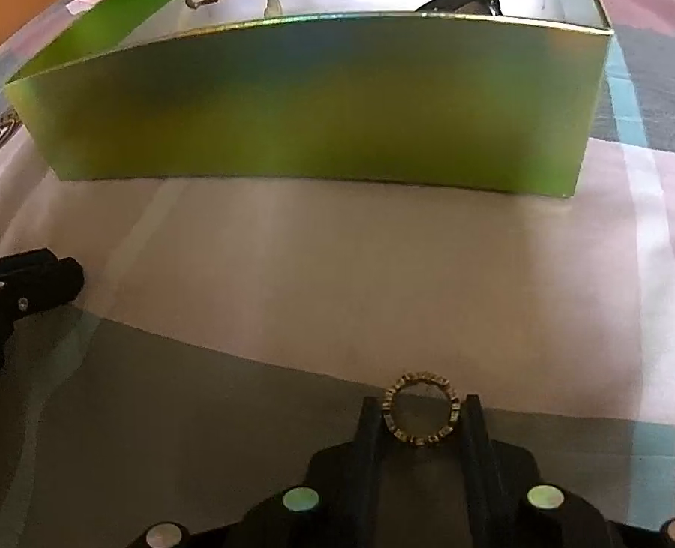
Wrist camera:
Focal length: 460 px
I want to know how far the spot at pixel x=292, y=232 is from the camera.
Estimated at 175 millimeters.
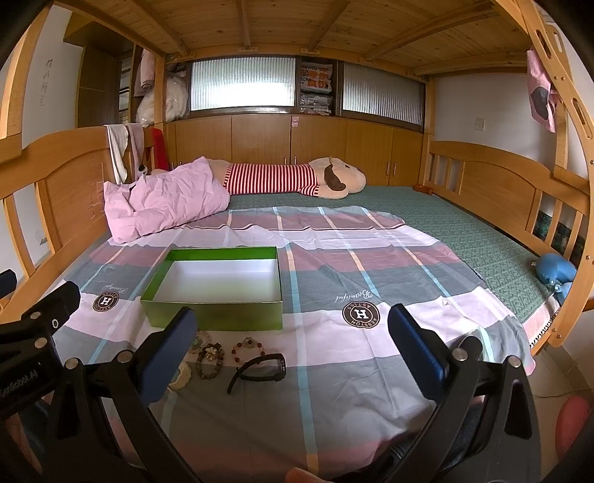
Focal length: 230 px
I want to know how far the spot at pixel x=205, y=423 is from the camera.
Estimated at 228 millimeters.
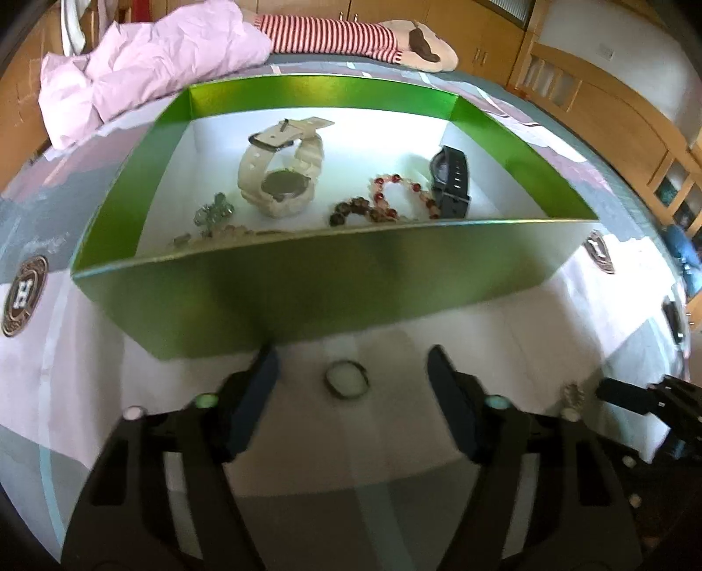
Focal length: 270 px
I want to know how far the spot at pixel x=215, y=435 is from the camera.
Estimated at 61 millimeters.
